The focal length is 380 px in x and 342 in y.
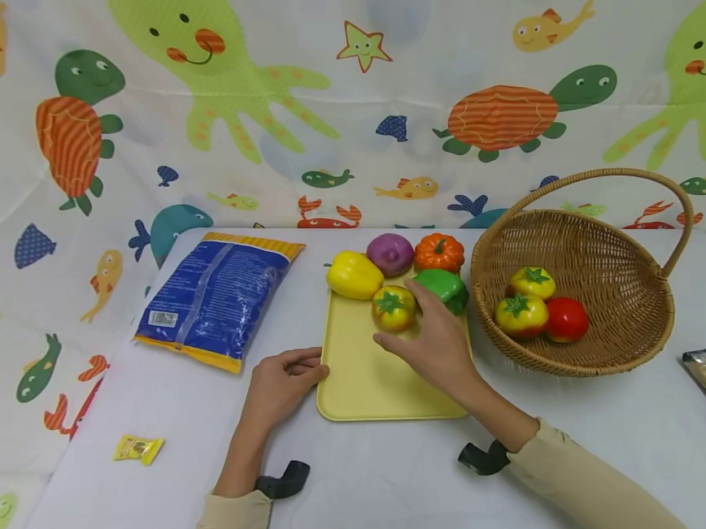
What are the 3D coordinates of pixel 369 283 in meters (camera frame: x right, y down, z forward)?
(0.027, 0.033, 0.603)

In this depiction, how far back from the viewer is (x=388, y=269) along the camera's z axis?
620 millimetres

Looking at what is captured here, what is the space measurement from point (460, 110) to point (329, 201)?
0.952 ft

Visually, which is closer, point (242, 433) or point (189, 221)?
point (242, 433)

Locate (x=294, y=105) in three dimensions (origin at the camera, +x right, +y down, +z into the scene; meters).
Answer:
(-0.076, -0.236, 0.526)

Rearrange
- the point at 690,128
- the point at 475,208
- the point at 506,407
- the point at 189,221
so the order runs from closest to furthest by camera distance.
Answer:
1. the point at 506,407
2. the point at 690,128
3. the point at 475,208
4. the point at 189,221

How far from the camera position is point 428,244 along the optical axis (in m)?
0.611

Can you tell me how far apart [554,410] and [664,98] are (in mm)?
481

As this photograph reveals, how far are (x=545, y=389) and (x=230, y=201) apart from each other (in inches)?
24.83

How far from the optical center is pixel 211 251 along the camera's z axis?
2.181ft

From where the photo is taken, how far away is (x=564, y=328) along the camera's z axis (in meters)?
0.501

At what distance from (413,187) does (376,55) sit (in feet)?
0.772

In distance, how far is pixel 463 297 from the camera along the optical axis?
0.552 m

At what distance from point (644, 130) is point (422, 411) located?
21.07 inches

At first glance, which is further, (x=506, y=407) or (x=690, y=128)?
(x=690, y=128)

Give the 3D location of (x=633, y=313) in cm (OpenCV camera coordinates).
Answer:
(40.2, 7.8, 49.4)

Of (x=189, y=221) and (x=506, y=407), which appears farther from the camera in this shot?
(x=189, y=221)

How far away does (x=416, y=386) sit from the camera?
53.9 centimetres

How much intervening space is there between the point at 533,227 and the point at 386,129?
11.21 inches

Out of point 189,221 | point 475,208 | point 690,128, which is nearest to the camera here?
point 690,128

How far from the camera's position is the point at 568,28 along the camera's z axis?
15.33 inches

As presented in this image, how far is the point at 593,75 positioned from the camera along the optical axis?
427mm

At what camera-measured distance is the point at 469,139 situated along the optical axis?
530mm
